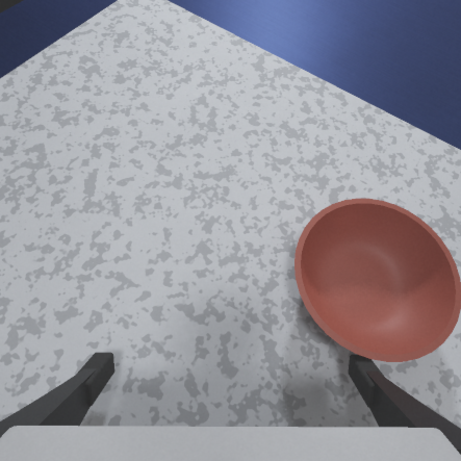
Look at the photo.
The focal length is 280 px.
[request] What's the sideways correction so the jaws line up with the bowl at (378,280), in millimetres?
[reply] Close to 78 millimetres to the right.
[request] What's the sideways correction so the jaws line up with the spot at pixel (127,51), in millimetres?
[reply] Close to 79 millimetres to the left.
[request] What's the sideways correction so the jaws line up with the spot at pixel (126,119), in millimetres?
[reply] Close to 71 millimetres to the left.
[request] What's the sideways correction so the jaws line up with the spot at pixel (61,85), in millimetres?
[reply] Close to 118 millimetres to the left.
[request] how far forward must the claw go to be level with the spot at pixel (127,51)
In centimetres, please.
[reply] Approximately 12.6 centimetres.
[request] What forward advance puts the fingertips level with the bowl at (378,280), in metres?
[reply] 0.033 metres ahead.
